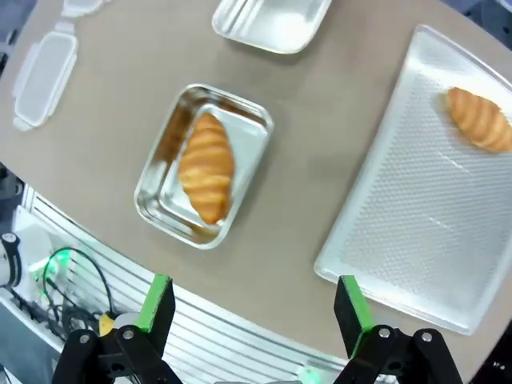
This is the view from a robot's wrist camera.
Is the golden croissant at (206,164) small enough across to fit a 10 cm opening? yes
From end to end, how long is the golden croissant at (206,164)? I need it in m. Roughly 0.129 m at its longest.
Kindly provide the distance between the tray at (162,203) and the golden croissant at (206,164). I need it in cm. Estimated: 9.8 cm.
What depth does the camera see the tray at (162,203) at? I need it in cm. 39.5 cm or so.
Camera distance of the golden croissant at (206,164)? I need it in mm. Close to 350 mm.
